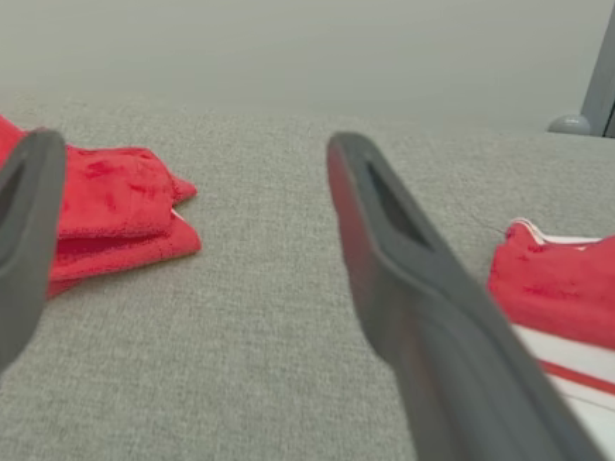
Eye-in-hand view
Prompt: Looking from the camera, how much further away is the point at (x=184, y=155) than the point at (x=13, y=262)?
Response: 28.0 cm

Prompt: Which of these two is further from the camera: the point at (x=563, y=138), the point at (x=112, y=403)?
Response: the point at (x=563, y=138)

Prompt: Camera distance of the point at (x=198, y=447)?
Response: 22.1 cm

